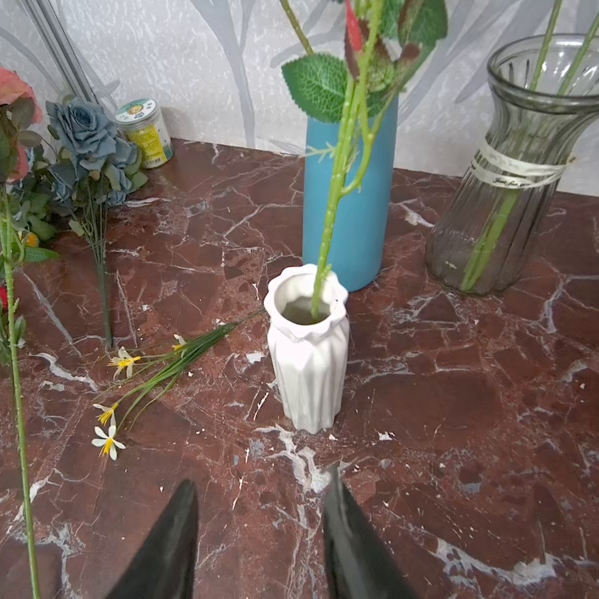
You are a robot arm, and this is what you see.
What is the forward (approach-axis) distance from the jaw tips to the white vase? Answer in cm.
Around 11.8 cm.

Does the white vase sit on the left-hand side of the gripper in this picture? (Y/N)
N.

